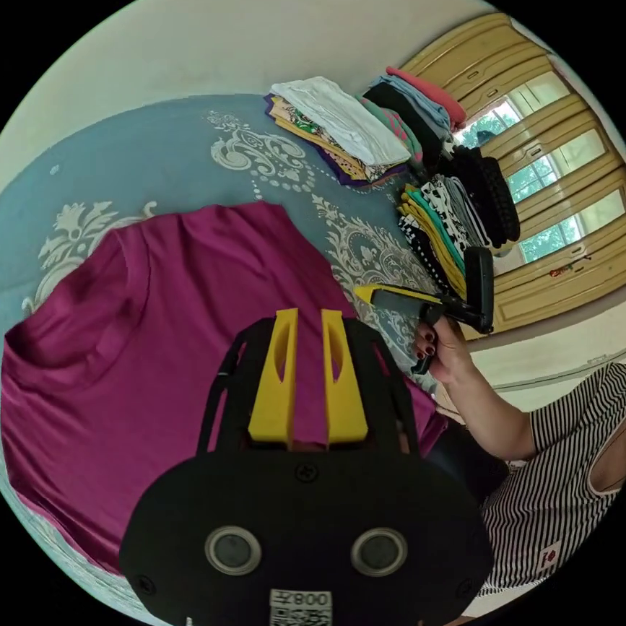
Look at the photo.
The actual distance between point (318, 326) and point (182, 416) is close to 32 cm.
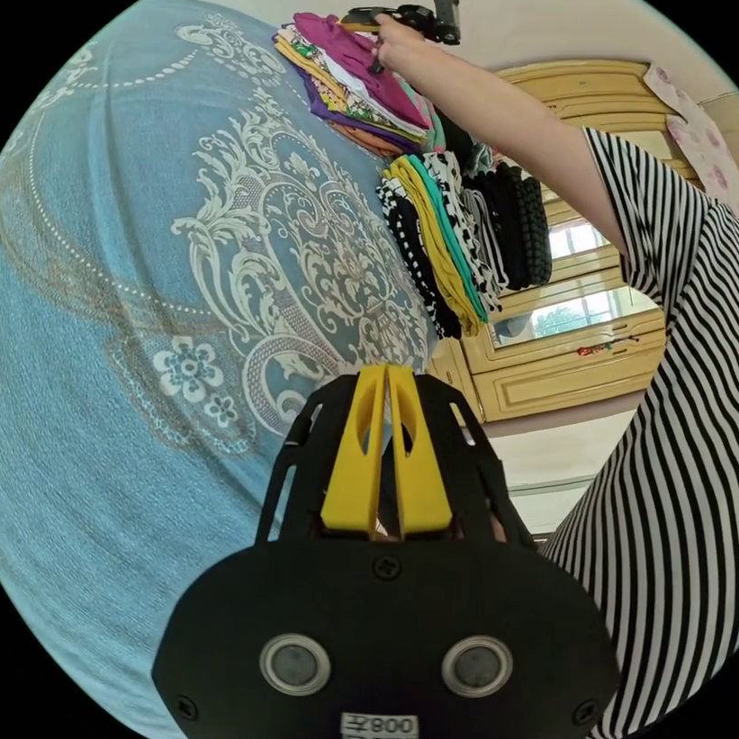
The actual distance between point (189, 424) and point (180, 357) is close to 6 cm.
